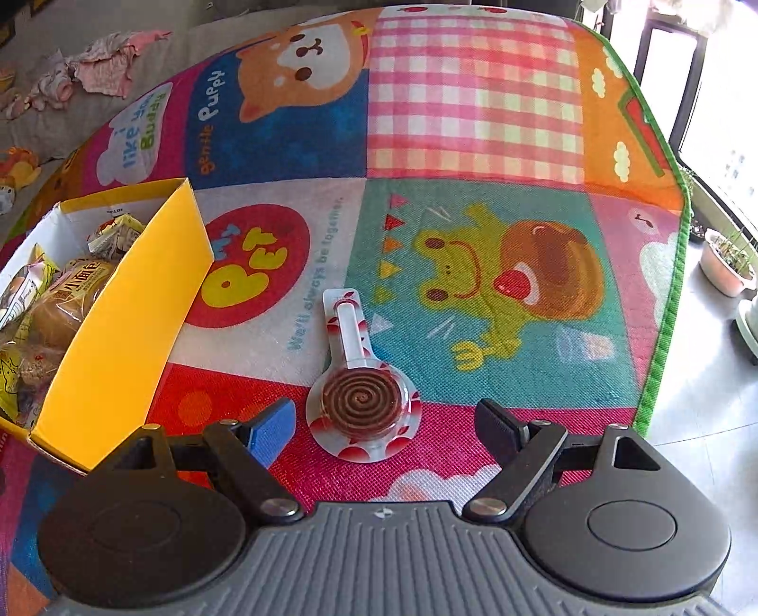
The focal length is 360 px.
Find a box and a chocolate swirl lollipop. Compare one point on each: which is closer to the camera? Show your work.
Box: at (103, 385), depth ≈ 13.5 cm
Chocolate swirl lollipop: at (361, 401), depth ≈ 17.2 cm
Comparison: 13.5 < 17.2
Closer: box
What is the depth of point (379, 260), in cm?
25.0
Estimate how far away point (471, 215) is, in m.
0.269
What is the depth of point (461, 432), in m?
0.173
